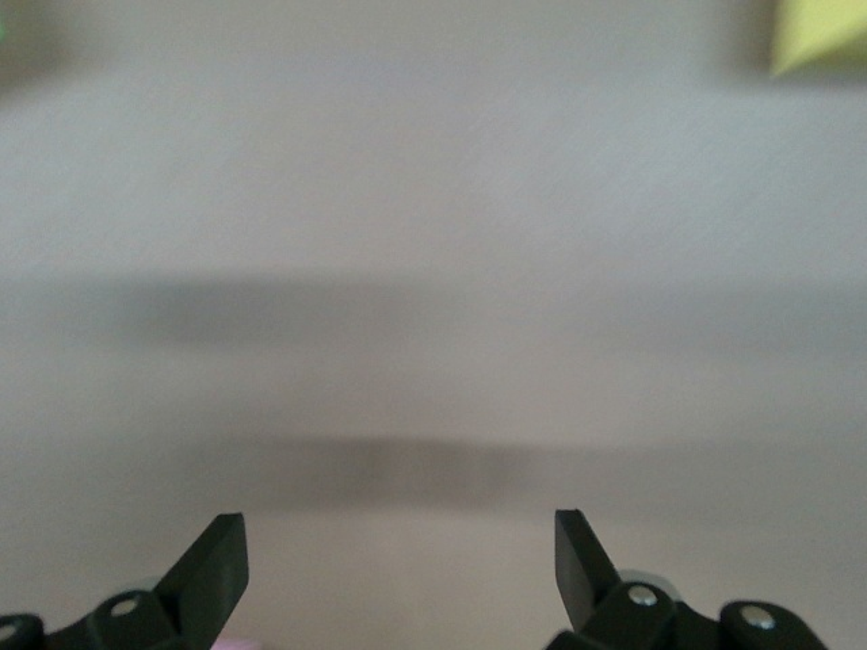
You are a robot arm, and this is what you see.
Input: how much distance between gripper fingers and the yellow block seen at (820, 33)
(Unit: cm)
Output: ~22.7 cm
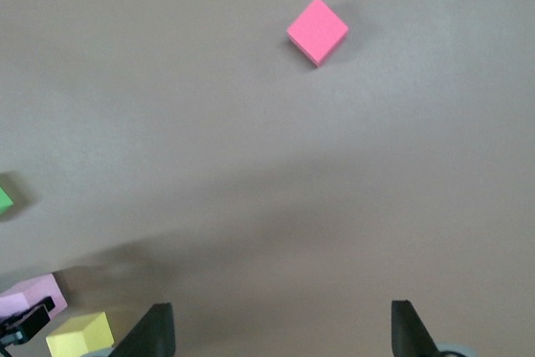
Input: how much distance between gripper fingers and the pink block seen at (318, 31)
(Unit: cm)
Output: ~40.4 cm
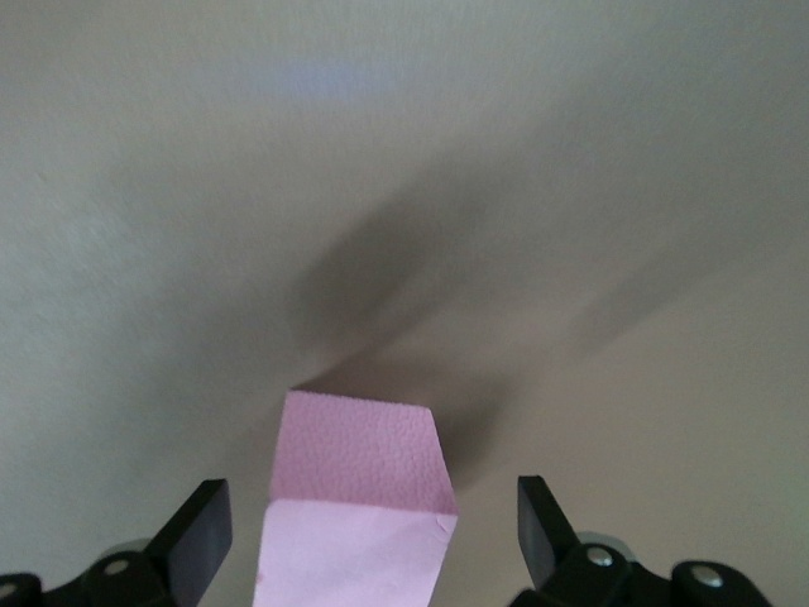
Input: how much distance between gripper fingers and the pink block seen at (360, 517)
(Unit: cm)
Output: ~2.3 cm
